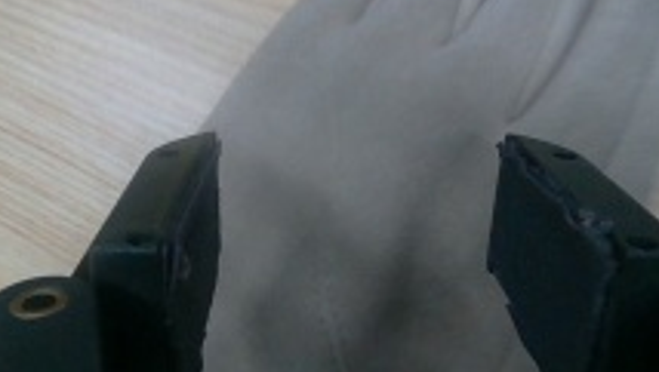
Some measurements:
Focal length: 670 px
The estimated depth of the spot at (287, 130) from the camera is 0.117 m.
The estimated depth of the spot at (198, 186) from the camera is 0.083 m.
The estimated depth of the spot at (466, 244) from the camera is 0.105 m.
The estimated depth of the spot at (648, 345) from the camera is 0.071 m.
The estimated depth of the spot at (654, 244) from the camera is 0.069 m.
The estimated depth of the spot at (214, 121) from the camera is 0.131 m.
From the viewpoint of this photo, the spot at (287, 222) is 0.107 m away.
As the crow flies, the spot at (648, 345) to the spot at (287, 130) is 0.067 m.
